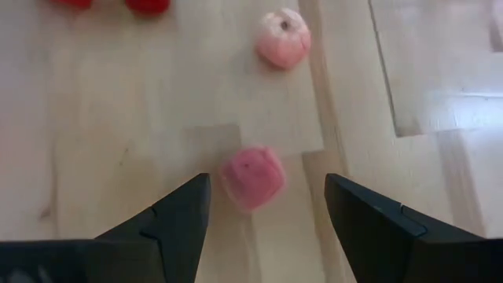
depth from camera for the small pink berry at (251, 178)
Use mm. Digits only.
113
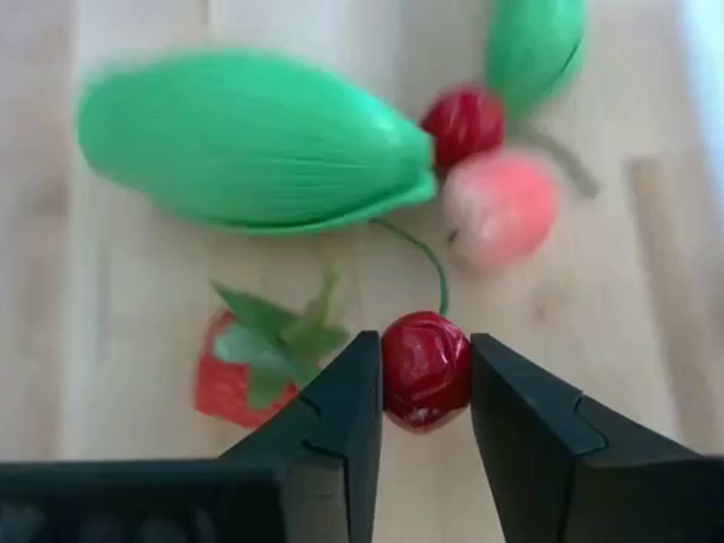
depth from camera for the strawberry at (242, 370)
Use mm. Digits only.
121
